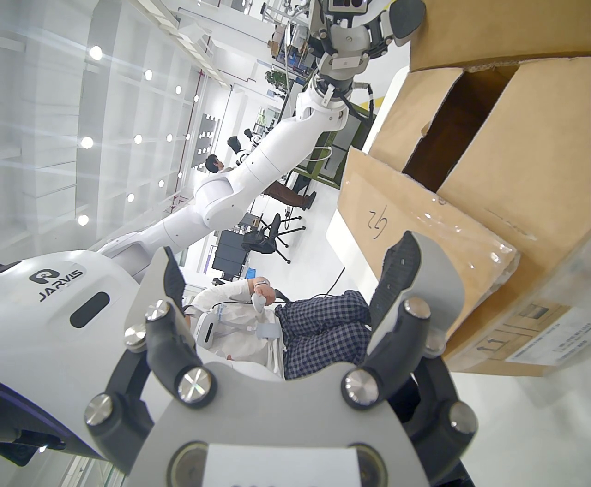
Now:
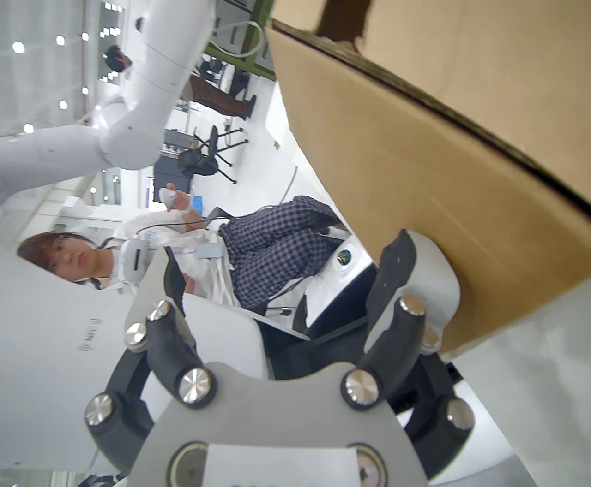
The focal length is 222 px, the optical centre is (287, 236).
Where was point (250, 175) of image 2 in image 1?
[304, 256]
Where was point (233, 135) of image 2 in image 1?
[293, 221]
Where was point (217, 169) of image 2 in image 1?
[275, 249]
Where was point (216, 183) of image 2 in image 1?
[271, 260]
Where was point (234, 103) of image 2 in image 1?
[297, 197]
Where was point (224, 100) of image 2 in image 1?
[288, 194]
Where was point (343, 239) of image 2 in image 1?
hidden
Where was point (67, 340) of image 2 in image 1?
hidden
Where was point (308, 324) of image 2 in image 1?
hidden
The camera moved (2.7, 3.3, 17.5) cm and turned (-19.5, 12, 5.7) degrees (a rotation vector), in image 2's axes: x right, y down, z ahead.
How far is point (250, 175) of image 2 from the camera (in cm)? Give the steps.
In image 1: (304, 256)
Lens distortion: small
With the camera's turn undone = (304, 256) rotated by (19.5, -12, -5.7) degrees = (255, 179)
Disparity in x = 255 − 250 = 5 px, too small to triangulate
Depth ≈ 266.1 cm
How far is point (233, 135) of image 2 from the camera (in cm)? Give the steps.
In image 1: (293, 221)
Lens distortion: small
With the camera's turn undone = (293, 221) rotated by (19.5, -12, -5.7) degrees = (238, 141)
Disparity in y = 141 − 135 = 6 px, too small to triangulate
Depth ≈ 321.8 cm
